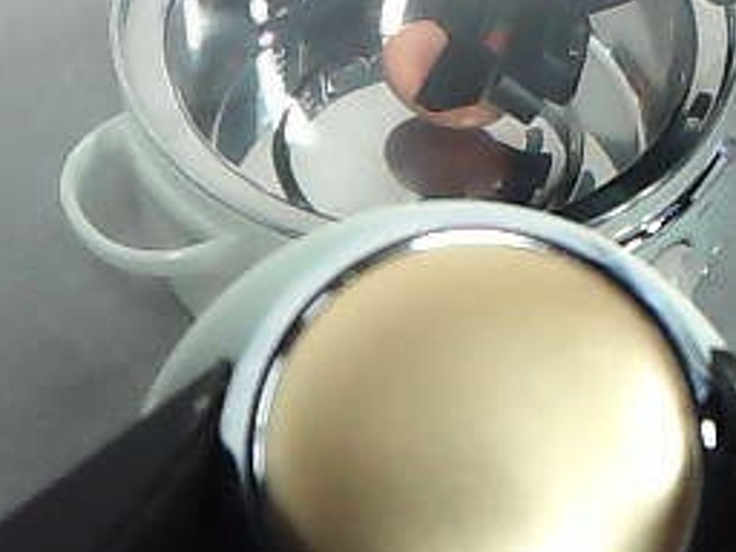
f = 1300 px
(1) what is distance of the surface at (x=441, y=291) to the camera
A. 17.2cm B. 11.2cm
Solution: B. 11.2cm
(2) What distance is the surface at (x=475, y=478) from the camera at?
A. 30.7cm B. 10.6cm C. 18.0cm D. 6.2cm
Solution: B. 10.6cm
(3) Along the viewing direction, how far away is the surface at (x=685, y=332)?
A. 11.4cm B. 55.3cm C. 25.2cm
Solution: A. 11.4cm
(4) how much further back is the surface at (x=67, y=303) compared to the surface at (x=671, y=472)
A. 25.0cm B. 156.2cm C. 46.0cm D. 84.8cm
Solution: C. 46.0cm
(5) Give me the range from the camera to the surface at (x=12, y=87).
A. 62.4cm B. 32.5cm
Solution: A. 62.4cm
